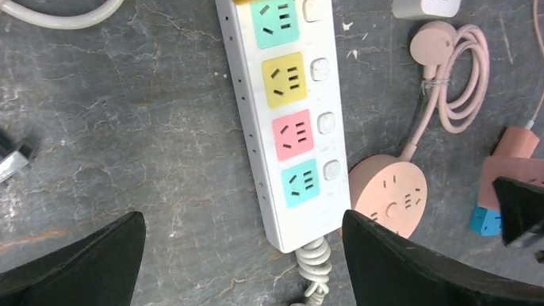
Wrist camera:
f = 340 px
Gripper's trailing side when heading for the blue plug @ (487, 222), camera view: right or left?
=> left
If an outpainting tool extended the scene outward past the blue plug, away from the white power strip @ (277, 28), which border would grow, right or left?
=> right
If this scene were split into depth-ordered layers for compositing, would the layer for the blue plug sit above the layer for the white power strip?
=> no
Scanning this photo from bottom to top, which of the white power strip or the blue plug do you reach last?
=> the white power strip
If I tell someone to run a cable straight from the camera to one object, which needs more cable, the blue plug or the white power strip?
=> the blue plug
